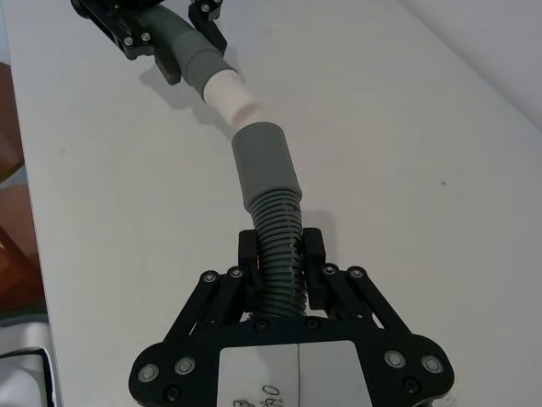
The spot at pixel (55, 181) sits 28 centimetres from the camera.
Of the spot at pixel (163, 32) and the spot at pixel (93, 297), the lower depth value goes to the spot at pixel (163, 32).
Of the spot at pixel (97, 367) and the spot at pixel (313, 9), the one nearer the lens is the spot at pixel (97, 367).
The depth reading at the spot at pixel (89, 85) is 33 centimetres.
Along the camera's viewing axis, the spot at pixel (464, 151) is 32 centimetres out.
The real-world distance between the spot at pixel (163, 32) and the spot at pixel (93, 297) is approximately 17 centimetres.
